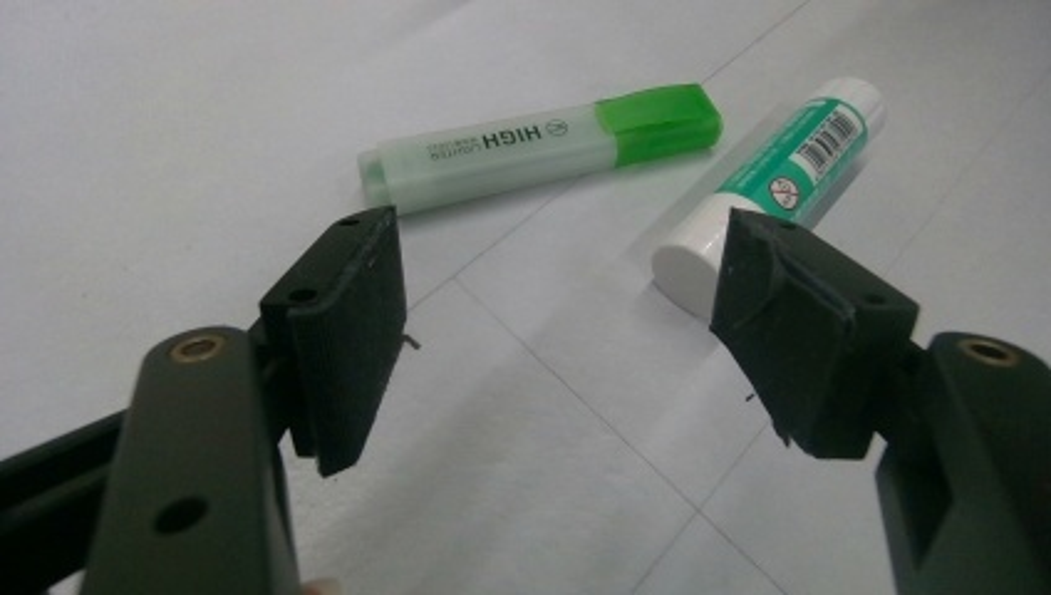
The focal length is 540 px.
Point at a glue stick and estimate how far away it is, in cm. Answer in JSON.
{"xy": [767, 184], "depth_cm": 15.0}
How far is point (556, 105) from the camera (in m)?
0.199
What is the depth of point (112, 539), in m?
0.050
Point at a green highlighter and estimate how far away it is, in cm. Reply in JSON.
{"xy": [546, 142], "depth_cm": 17.2}
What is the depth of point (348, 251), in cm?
9.2
